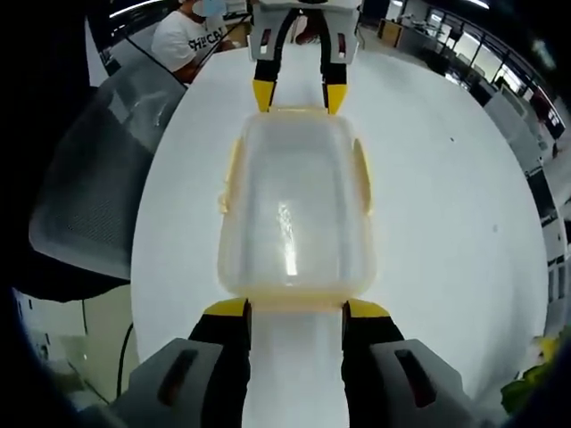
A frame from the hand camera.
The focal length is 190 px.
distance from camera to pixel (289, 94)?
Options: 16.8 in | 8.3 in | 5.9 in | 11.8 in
11.8 in
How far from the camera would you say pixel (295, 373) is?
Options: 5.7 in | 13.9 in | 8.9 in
5.7 in
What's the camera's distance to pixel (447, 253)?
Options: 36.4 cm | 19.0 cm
19.0 cm
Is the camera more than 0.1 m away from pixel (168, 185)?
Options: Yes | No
Yes
